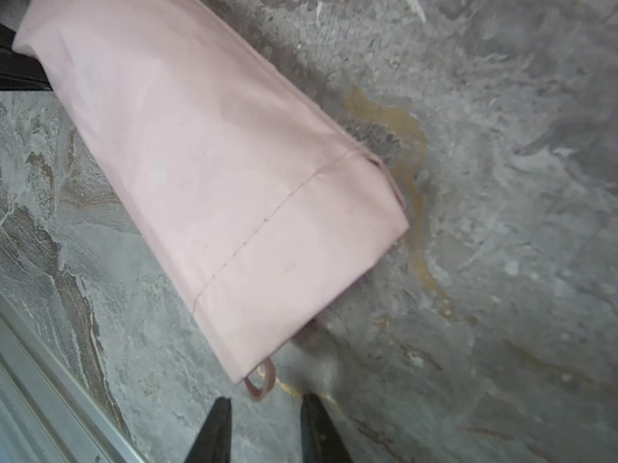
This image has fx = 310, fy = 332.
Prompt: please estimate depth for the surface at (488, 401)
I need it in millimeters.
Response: 93 mm.

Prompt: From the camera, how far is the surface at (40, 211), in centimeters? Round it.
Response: The surface at (40, 211) sits about 19 cm away.

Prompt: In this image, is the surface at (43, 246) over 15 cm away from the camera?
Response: yes

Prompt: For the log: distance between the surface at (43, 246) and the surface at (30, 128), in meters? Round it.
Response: roughly 0.08 m

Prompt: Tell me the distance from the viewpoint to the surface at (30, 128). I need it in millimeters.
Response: Its depth is about 203 mm.

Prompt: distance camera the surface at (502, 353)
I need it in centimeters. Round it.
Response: 9 cm, roughly.

